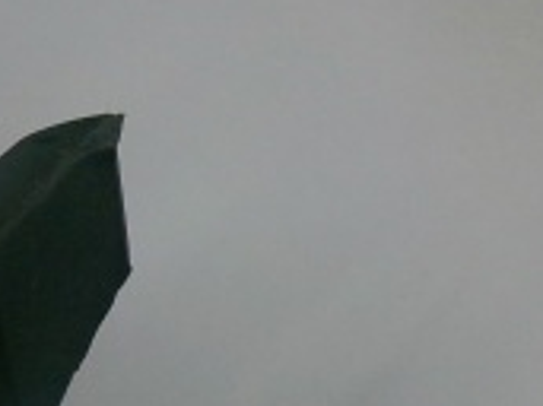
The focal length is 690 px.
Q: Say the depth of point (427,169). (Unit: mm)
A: Close to 281 mm.
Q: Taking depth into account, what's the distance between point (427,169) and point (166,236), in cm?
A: That's roughly 10.9 cm.
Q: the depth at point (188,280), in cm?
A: About 23.7 cm from the camera.
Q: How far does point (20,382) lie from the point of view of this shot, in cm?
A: Somewhere near 7.8 cm.
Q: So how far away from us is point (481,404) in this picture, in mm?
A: 215 mm from the camera.
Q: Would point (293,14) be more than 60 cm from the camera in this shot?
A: no
